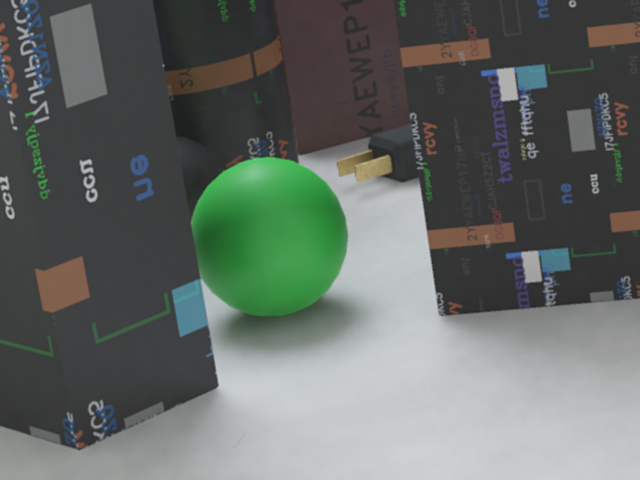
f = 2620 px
how far apart the ball seen at (269,237) and the surface at (98,93)
A rough figure will do.
Around 10 cm, point to point.

If I drew a straight line from the surface at (201,249) to the surface at (383,34), how long would it be? A rough figure will do.
~23 cm

Depth ordering question: the surface at (43,148) in front of the surface at (351,194) relative to the camera? (yes/no)
yes

Depth estimate for the ball seen at (269,237), please. A rough figure will do.
It's about 83 cm away.

what is distance of the surface at (98,93) to the camera
A rough figure will do.
The camera is 76 cm from the surface at (98,93).

Figure out whether the surface at (383,34) or the surface at (201,249) is nearer the camera.
The nearer one is the surface at (201,249).

